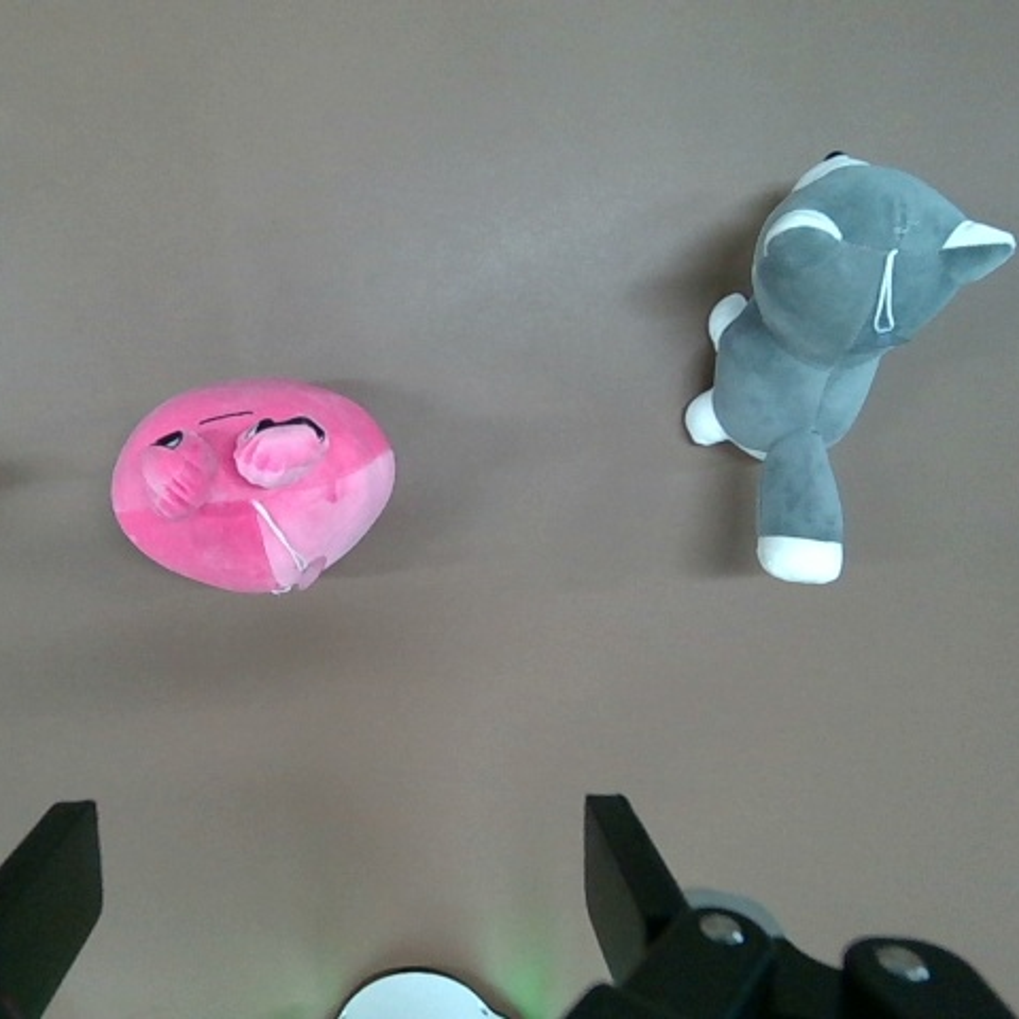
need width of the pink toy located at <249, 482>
16.5 cm
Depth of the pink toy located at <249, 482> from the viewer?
48.4 cm
